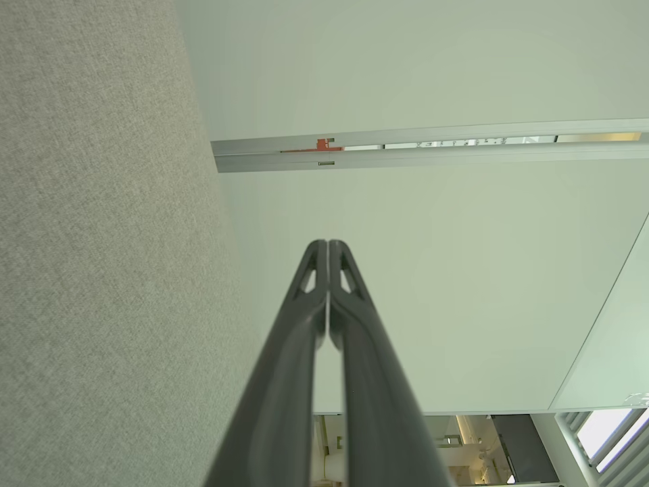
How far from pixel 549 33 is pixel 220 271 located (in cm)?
65.5

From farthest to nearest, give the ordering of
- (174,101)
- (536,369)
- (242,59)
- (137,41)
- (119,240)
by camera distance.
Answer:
(536,369) > (242,59) > (174,101) > (137,41) > (119,240)

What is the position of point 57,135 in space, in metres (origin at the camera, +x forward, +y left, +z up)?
(0.162, 0.138, 0.056)

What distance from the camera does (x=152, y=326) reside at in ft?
0.79

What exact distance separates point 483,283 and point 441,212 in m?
0.25

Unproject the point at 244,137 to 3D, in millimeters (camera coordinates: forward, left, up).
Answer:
(673, 166, 220)

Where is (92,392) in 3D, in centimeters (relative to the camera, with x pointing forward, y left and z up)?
(18.4, 13.3, -8.6)

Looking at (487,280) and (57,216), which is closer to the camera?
(57,216)

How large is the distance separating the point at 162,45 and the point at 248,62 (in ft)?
1.23

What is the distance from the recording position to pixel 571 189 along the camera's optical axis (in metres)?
0.70

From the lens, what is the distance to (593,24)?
527 mm

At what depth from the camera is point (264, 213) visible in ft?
2.52

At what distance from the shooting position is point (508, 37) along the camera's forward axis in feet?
1.79

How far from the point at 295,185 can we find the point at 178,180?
1.500 ft

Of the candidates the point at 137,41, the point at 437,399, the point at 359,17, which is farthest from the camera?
the point at 437,399

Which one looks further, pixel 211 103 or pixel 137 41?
pixel 211 103

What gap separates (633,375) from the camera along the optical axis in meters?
1.02

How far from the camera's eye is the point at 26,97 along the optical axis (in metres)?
0.14

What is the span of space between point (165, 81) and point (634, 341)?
4.258 feet

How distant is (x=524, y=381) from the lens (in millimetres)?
1061

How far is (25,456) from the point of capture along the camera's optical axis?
0.14 meters

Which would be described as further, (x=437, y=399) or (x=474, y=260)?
(x=437, y=399)

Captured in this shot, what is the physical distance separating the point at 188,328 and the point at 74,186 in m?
0.16
